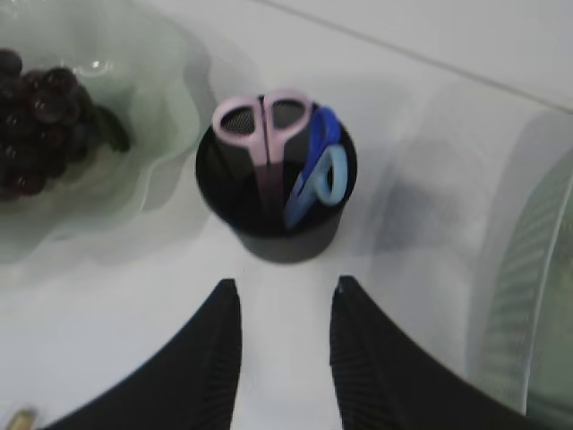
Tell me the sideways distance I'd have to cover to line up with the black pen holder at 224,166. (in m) Approximately 0.032 m left.
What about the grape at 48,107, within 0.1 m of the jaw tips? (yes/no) No.
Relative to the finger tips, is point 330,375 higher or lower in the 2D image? Point 330,375 is lower in the 2D image.
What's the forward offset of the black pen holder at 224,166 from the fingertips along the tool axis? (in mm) Estimated 137 mm.
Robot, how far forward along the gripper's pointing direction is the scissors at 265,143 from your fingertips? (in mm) That'd be 134 mm.
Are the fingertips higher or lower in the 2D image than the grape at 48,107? The fingertips are lower in the 2D image.
